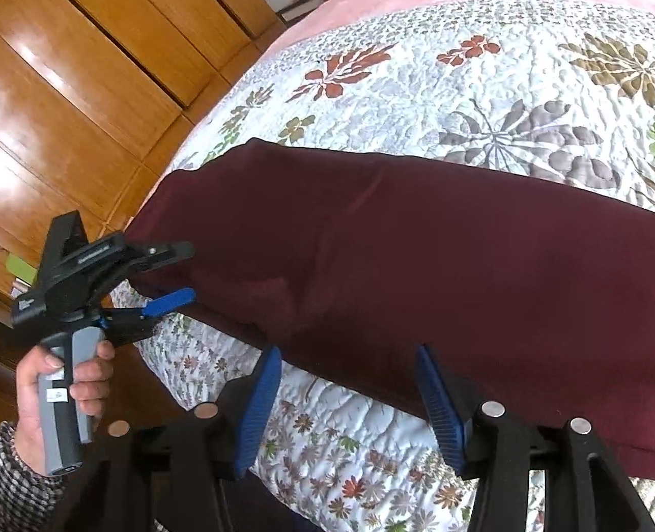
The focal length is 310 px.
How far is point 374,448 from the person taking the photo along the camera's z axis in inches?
5.91

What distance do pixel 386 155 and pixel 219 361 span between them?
0.728ft

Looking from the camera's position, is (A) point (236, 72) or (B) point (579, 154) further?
(A) point (236, 72)

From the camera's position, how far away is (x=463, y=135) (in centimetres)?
22.2

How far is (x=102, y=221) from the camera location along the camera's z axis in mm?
1332

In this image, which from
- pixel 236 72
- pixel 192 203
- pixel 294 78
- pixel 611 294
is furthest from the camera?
pixel 236 72

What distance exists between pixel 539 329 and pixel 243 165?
34.2cm

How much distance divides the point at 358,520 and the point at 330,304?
5.42 inches

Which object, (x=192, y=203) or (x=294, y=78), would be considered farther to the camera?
(x=294, y=78)

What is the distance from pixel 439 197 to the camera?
0.201 metres

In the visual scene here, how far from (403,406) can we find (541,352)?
0.078 meters

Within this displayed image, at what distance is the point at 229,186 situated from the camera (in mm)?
350

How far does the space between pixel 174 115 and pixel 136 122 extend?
0.787ft

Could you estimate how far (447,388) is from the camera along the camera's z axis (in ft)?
0.280

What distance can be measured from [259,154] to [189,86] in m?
1.676

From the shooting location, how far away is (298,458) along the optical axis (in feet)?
0.549

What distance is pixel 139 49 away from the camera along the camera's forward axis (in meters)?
1.192

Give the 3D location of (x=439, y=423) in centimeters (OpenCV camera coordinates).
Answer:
(3.3, 4.7, 8.1)

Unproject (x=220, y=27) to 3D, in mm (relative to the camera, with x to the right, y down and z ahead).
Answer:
(-735, -1555, 1524)

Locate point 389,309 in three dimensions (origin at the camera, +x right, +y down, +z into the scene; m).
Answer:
(0.036, 0.026, 0.182)

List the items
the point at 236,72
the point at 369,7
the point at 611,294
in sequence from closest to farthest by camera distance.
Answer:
the point at 611,294, the point at 369,7, the point at 236,72

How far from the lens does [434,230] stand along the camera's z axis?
19.0 centimetres
